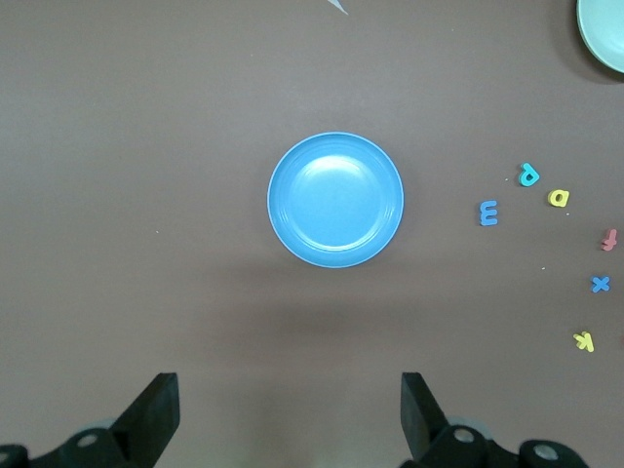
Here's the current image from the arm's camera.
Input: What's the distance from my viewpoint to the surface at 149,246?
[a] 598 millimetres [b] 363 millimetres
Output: [a]
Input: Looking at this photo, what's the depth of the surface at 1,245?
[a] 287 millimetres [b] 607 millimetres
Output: [b]
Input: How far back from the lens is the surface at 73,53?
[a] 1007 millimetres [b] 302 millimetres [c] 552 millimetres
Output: [c]
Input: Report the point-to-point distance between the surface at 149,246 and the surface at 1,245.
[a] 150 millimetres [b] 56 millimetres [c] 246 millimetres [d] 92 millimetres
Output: [c]
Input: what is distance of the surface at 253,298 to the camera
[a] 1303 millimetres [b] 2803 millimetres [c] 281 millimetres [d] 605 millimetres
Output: [d]
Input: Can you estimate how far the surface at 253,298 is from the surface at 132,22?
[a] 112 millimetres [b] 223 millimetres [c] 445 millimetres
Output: [c]
